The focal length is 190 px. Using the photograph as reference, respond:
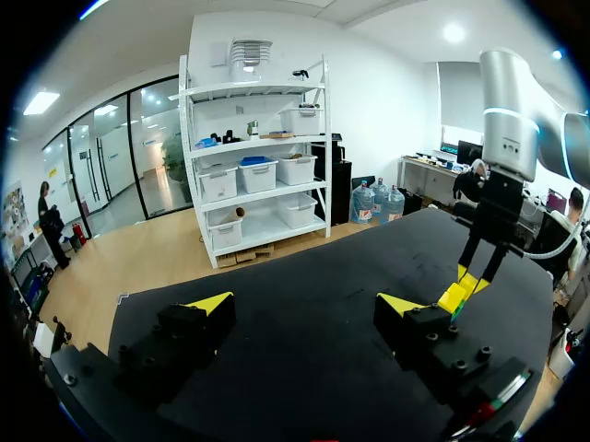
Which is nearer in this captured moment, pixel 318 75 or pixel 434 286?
pixel 434 286

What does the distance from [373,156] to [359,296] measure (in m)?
2.344

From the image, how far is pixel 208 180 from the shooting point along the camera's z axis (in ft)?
4.022

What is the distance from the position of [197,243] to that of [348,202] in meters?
1.682

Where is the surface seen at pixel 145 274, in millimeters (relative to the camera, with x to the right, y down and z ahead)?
(-1493, 469, 1329)

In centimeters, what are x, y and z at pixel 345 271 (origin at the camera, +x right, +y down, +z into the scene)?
(9.2, 10.3, 41.8)

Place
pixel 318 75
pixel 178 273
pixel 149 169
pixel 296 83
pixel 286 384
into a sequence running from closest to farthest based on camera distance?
pixel 286 384 < pixel 296 83 < pixel 178 273 < pixel 318 75 < pixel 149 169

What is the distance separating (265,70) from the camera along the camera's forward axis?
1.104m

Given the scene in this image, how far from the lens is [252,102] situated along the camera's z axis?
148.8cm

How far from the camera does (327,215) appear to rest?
6.027 ft

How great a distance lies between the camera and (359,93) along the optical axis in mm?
1868

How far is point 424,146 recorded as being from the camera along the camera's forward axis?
2573 mm

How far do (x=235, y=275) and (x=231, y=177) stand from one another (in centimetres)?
106.6

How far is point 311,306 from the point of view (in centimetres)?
33.3

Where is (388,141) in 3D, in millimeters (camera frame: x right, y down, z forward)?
(1149, -1138, 2283)

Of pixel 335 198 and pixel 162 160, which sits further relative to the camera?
pixel 162 160

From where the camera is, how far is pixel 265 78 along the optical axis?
3.947 ft

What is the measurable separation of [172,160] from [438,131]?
4289mm

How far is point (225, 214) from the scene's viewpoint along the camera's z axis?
1494mm

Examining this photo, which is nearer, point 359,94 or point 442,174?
point 359,94

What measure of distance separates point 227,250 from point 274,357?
4.517 ft

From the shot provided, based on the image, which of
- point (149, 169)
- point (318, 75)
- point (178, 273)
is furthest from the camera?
point (149, 169)

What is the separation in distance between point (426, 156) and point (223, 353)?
3.040 meters
